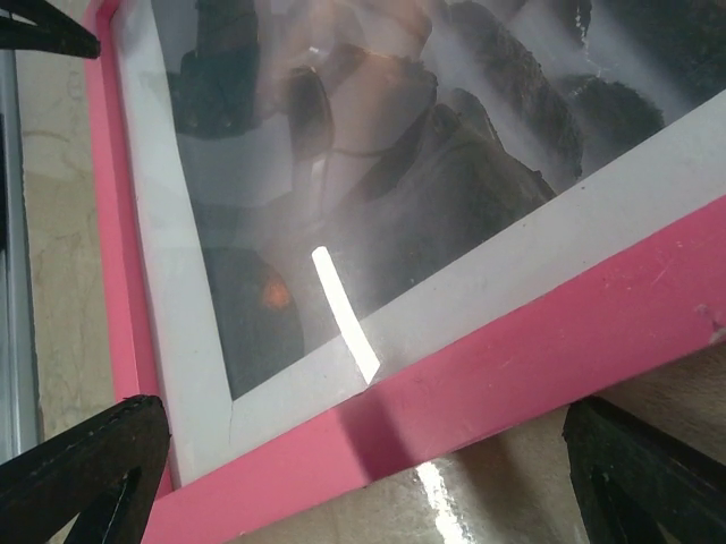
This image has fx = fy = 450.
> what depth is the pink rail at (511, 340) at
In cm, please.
9.1 cm
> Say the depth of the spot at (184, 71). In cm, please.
22.6 cm
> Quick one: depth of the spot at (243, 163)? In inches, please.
7.3 in
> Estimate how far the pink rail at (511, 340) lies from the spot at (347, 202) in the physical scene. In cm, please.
7.5 cm
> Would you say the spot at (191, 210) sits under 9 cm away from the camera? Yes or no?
no
